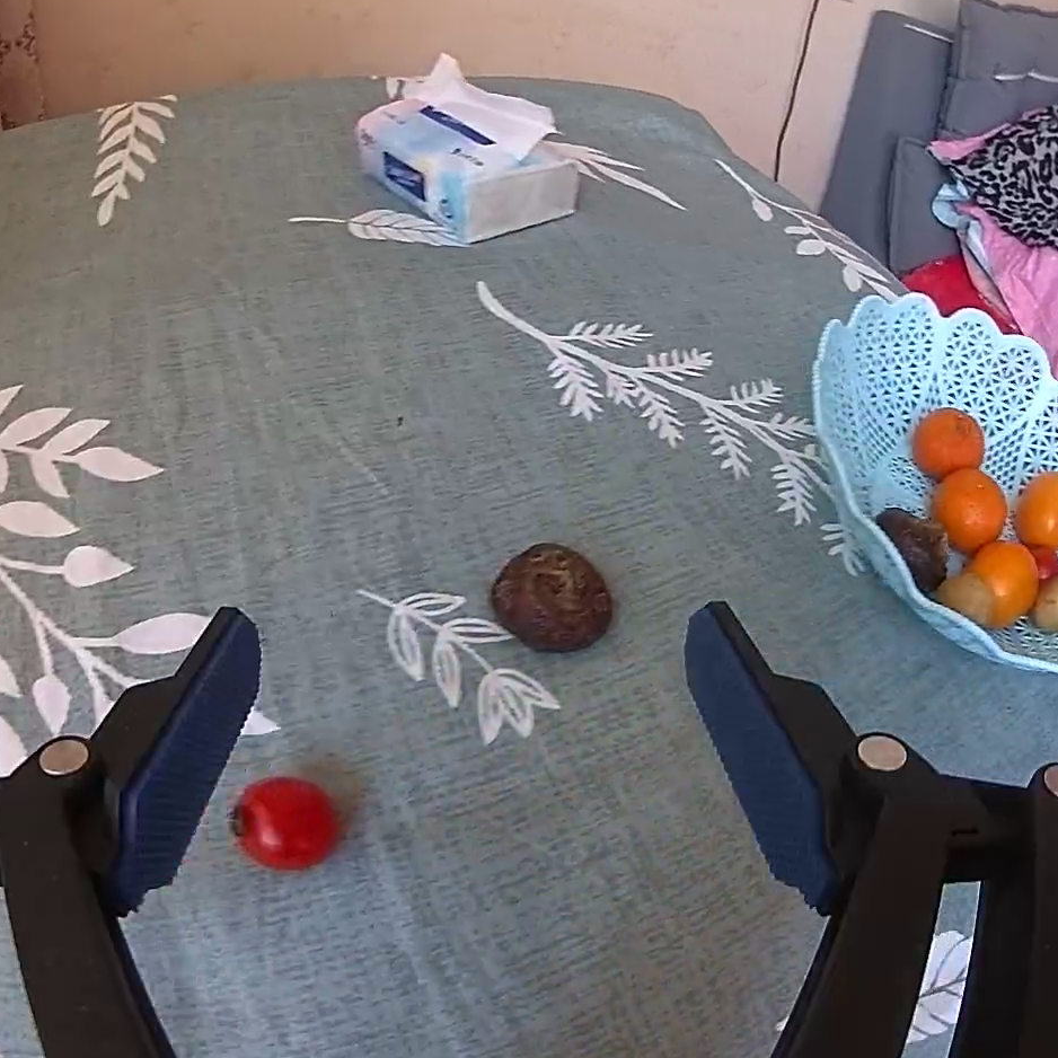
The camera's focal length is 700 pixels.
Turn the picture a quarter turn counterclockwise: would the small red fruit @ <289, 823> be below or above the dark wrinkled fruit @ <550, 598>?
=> below
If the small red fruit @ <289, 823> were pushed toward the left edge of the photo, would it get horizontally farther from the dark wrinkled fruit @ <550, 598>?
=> yes
